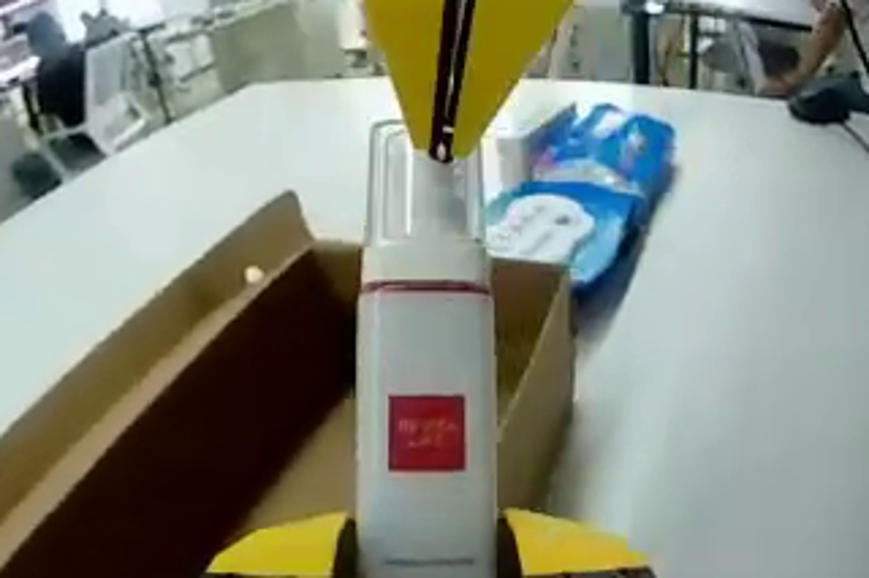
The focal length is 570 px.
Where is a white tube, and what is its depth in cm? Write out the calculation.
Pixel: (427, 432)
Edge pixels: (359, 401), (492, 401)
Apparent span = 492 - 359 = 133 px
Actual span ~ 2.7 cm
Depth = focal length * actual span / apparent span = 570 * 2.7 / 133 = 11.6 cm
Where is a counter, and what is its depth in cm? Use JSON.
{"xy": [778, 351], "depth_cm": 30.9}
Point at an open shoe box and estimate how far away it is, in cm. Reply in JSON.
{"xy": [126, 487], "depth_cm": 21.7}
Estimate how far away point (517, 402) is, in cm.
20.5
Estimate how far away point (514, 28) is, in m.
0.107
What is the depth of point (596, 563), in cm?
8.4
